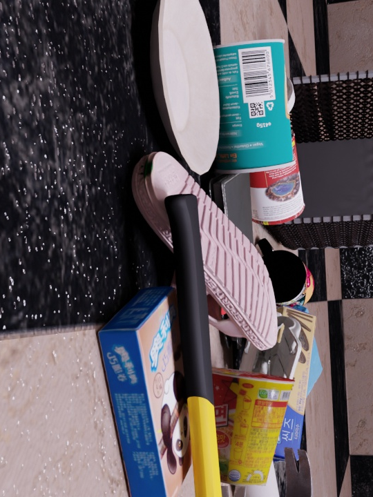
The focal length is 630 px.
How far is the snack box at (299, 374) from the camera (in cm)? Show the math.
Edge pixels: (299, 305), (295, 449)
Physical span ≈ 20.0 cm
Span in pixels = sqrt((299 - 295)^2 + (449 - 305)^2) = 144 px
Distance = focal length * physical span / span in pixels = 630 * 20.0 / 144 = 87.5 cm
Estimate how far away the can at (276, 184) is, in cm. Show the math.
Edge pixels: (292, 133), (303, 211)
Physical span ≈ 11.3 cm
Span in pixels = sqrt((303 - 292)^2 + (211 - 133)^2) = 79 px
Distance = focal length * physical span / span in pixels = 630 * 11.3 / 79 = 90.1 cm
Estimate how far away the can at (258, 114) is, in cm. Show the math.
Edge pixels: (245, 41), (253, 172)
Physical span ≈ 15.7 cm
Span in pixels = sqrt((253 - 245)^2 + (172 - 41)^2) = 131 px
Distance = focal length * physical span / span in pixels = 630 * 15.7 / 131 = 75.5 cm
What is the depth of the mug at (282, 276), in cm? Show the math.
Edge pixels: (265, 238), (287, 306)
Physical span ≈ 11.4 cm
Span in pixels = sqrt((287 - 265)^2 + (306 - 238)^2) = 71 px
Distance = focal length * physical span / span in pixels = 630 * 11.4 / 71 = 101.2 cm
